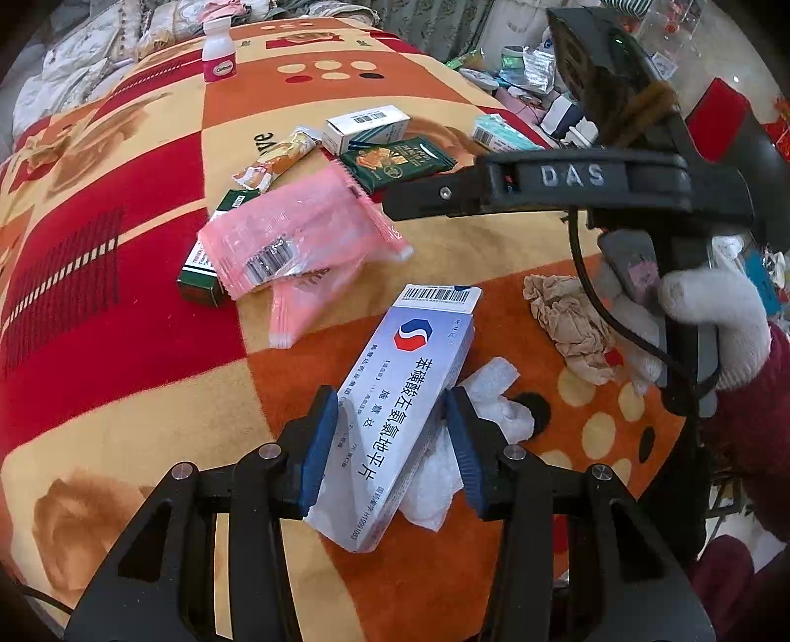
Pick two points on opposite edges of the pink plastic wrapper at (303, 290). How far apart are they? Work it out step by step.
True span ≈ 2.3 cm
Endpoints: (289, 278), (323, 308)
Apparent span = √((323 - 289)² + (308 - 278)²) = 45 px
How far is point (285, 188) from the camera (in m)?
0.151
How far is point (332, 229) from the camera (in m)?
0.154
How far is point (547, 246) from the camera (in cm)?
22.3
